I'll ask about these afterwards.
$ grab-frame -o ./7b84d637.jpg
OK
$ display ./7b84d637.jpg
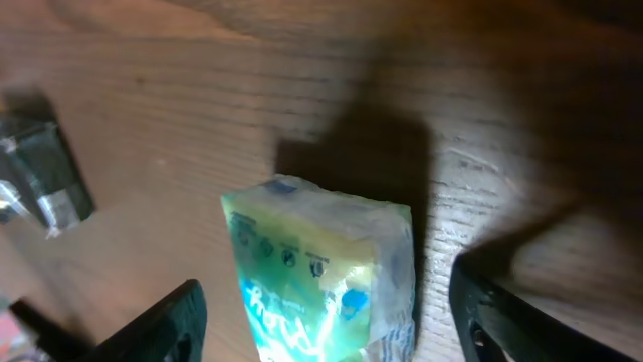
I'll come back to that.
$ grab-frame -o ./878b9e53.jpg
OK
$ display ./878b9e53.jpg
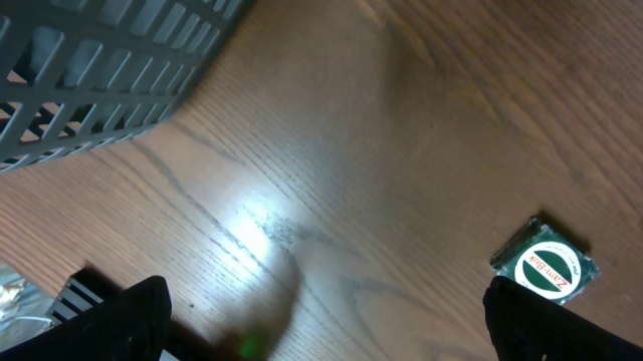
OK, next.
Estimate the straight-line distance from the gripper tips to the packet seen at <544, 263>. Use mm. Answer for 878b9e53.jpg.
280 mm away.
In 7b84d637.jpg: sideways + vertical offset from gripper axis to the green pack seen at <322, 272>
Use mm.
Roughly 1 mm right and 18 mm up.
